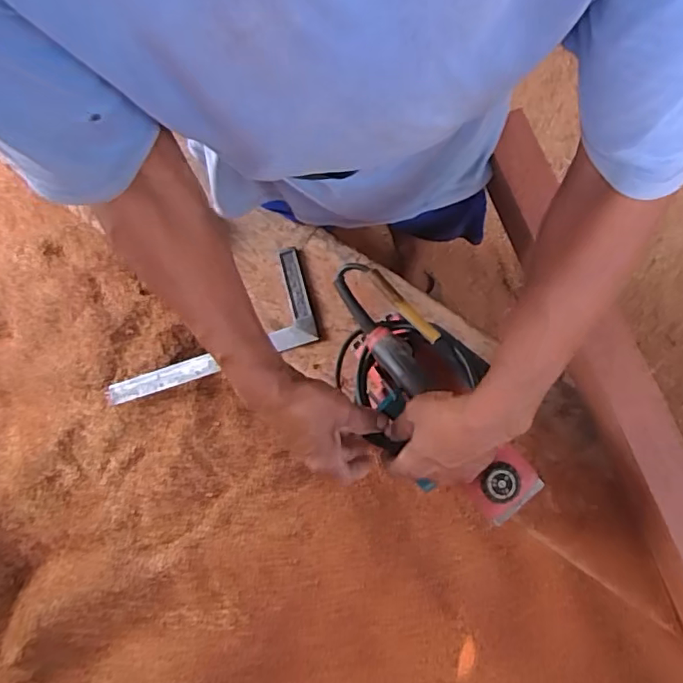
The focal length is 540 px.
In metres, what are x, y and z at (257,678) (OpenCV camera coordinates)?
(-0.103, 0.433, 0.750)

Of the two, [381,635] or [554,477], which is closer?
[554,477]

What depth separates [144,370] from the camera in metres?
0.797

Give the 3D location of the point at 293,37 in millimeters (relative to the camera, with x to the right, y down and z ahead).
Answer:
(-23, -154, 269)

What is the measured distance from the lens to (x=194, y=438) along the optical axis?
769 mm

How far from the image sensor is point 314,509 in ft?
2.432

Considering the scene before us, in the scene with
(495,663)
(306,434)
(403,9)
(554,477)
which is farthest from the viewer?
(495,663)

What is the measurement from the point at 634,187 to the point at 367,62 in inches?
7.53

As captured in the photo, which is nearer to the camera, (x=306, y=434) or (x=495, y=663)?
(x=306, y=434)

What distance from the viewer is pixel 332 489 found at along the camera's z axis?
745 millimetres

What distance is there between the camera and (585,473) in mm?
634

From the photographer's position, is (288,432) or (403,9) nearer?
(403,9)

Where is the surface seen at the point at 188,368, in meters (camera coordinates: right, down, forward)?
(-0.201, 0.033, 0.761)

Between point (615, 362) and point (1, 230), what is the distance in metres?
0.934

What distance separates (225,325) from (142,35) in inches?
9.50

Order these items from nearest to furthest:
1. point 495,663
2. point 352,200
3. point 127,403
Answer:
1. point 352,200
2. point 495,663
3. point 127,403

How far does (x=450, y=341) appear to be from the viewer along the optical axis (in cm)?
59.2

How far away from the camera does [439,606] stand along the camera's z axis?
724 mm

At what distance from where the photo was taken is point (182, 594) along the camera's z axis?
0.779 metres

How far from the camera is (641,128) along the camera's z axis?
0.956 feet

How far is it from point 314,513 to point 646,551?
0.407 meters

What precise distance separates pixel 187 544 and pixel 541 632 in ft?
1.600

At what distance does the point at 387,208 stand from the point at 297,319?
0.193 m
